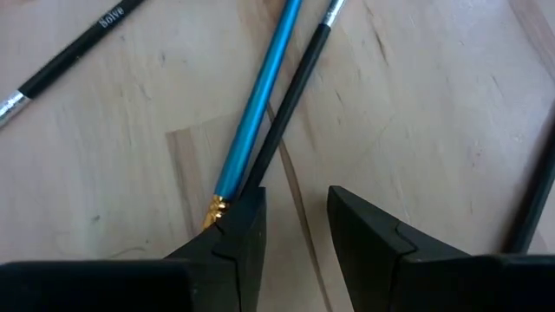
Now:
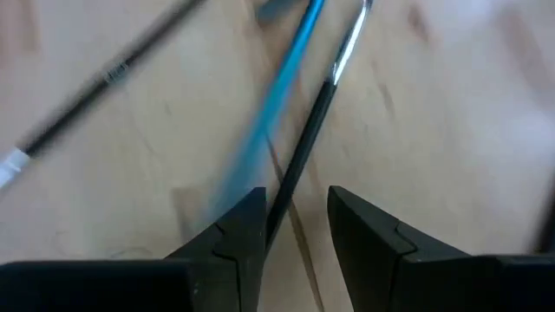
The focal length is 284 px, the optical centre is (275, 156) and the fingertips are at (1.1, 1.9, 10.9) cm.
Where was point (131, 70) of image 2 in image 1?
[127, 15]
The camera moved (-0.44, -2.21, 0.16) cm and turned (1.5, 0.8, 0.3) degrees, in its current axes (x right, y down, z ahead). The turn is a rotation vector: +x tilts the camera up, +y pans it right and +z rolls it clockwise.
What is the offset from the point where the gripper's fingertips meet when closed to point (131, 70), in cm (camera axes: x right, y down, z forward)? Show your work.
Same point in image 1: (127, 15)
Lens distortion: small
Corrected for the turn = (127, 15) rotated by (-1.5, -0.8, -0.3) degrees = (123, 24)
Shift in y = 24 - 70 = -46 px
Pixels from centre = 24 - 156 = -132 px
Depth = (focal length · move down - pixels from centre · move ahead) / shift = (284 · (-2.21) - (-132) · 0.16) / (-46) = (-627.64 - (-21.12)) / (-46) = -606.52 / (-46) = 13.2 cm
Right of the camera = (x - centre x) · depth / focal length = (131 - 275) · 13.2 / 284 = -6.7 cm
Down from the camera = (y - centre y) · depth / focal length = (70 - 156) · 13.2 / 284 = -4.0 cm
Offset = (right, down, depth) - fingertips = (-6.7, -4.0, 13.2) - (1.1, 1.9, 10.9) = (-7.8, -5.9, 2.3) cm
Would the fingertips close on that exact spot? no
